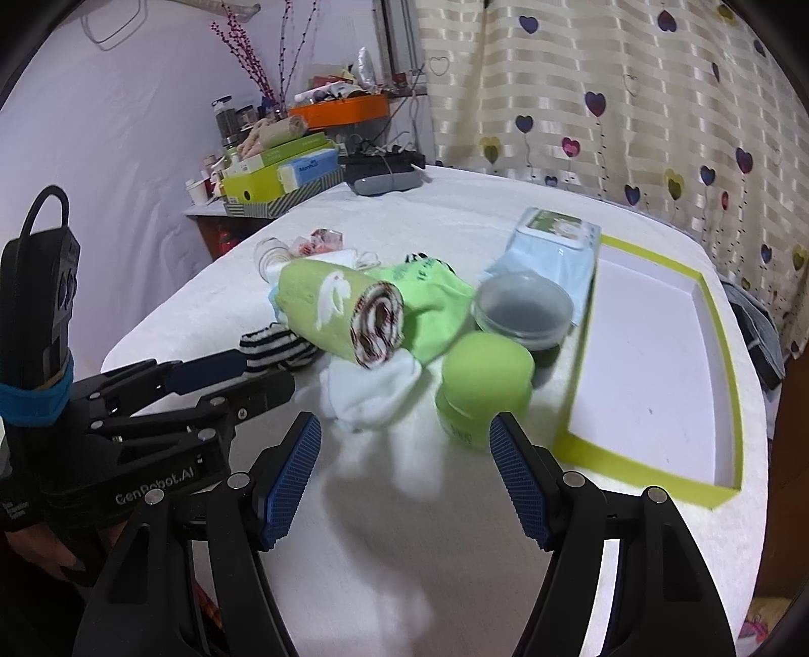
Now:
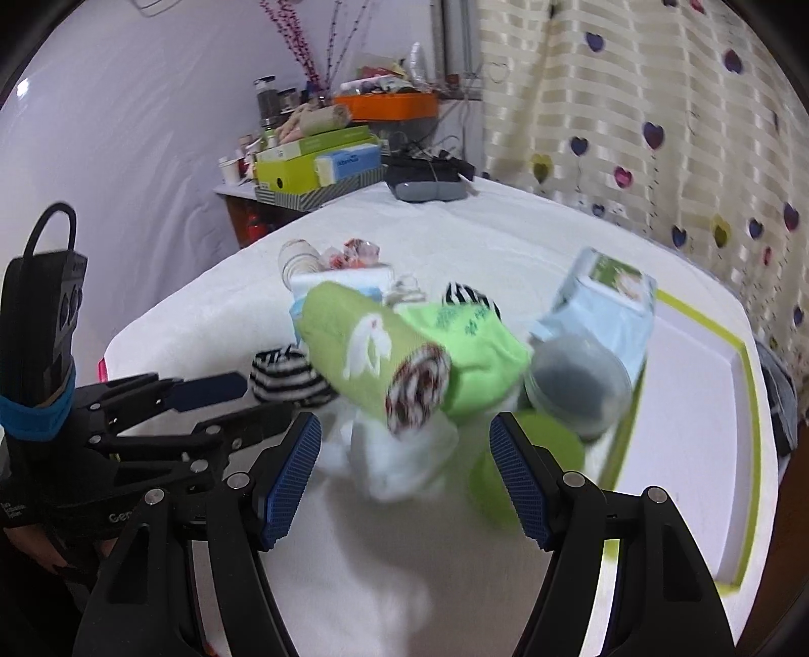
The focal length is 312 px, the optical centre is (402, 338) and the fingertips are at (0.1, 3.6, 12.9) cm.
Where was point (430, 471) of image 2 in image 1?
[399, 395]
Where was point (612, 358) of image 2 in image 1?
[553, 287]
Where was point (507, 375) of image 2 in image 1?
[458, 311]
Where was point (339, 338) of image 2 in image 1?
[310, 300]
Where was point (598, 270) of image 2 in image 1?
[536, 221]
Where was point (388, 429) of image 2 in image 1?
[357, 362]
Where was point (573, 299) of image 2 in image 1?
[512, 245]
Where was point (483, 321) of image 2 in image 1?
[430, 268]
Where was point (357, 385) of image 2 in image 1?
[328, 331]
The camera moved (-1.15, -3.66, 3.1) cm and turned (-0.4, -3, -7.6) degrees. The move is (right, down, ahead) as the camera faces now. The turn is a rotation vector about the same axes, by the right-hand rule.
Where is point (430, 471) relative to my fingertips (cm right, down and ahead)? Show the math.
In image 1: (399, 395)
Lens distortion: too large to triangulate
Depth by eye ≈ 15.2 cm
Right of the camera ≈ 1.5 cm
Down from the camera ≈ 6.9 cm
Offset = (right, down, depth) − fingertips = (1.5, 6.9, 15.2) − (0.1, 3.6, 12.9) = (1.4, 3.3, 2.3) cm
Between the fingers? no
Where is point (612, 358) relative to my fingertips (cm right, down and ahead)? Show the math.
In image 1: (553, 287)
Lens distortion: too large to triangulate
Depth by eye ≈ 16.7 cm
Right of the camera ≈ 13.5 cm
Down from the camera ≈ 1.3 cm
Offset = (right, down, depth) − fingertips = (13.5, 1.3, 16.7) − (0.1, 3.6, 12.9) = (13.4, -2.3, 3.8) cm
Between the fingers? no
